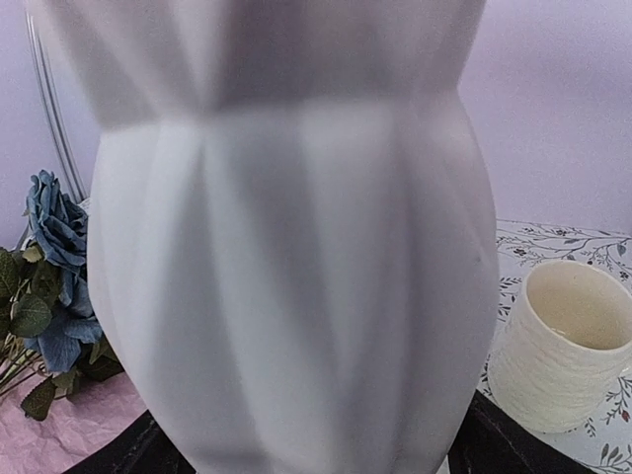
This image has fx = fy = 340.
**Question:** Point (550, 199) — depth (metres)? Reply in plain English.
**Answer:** The camera is 0.374 m from point (550, 199).

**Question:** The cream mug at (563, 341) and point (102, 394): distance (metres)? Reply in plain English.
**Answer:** approx 0.345 m

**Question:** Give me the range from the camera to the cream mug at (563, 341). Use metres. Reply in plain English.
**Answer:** Its depth is about 0.143 m.

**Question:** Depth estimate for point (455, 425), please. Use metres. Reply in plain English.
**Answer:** 0.064 m, roughly.

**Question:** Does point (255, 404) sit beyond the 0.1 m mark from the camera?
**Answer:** no

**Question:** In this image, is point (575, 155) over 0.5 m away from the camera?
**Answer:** no

